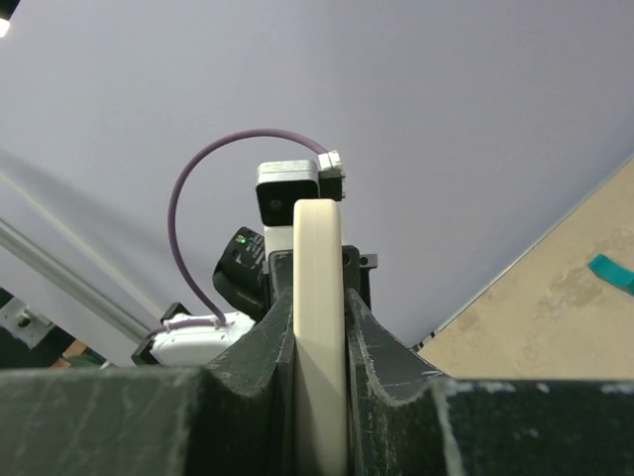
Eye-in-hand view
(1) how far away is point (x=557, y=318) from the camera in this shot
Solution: 0.584 m
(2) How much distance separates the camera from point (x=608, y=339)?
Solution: 0.501 m
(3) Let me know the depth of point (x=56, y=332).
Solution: 1.125 m
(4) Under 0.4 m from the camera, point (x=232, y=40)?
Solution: No
